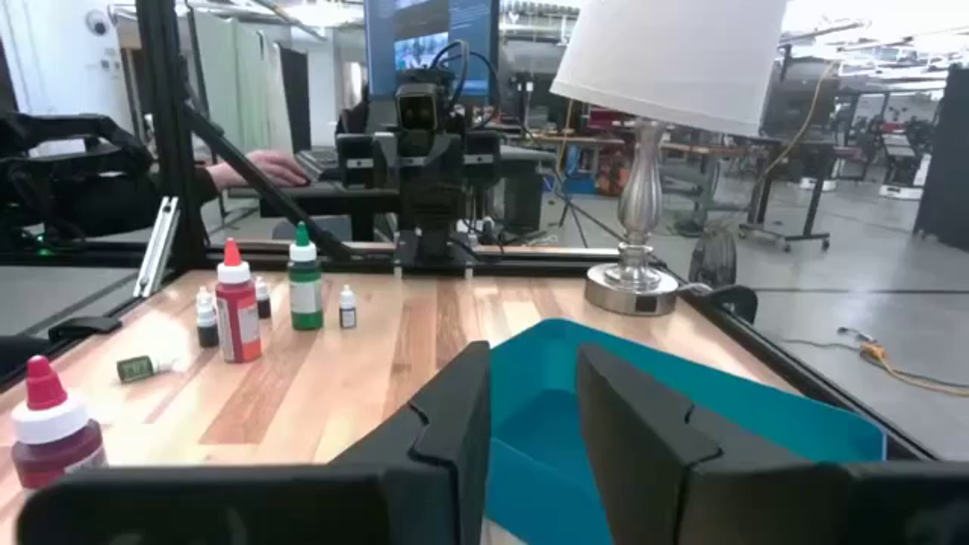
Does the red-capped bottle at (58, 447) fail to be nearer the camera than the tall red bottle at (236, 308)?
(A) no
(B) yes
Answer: A
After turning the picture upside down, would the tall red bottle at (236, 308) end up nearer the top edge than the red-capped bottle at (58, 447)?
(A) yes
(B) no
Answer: B
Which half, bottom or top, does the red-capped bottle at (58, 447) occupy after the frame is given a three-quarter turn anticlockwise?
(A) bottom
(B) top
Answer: B
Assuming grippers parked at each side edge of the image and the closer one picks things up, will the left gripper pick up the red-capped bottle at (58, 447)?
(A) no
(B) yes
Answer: B
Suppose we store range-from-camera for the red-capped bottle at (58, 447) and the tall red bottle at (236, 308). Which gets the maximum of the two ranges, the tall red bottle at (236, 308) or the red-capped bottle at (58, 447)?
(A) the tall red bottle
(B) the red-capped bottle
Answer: A
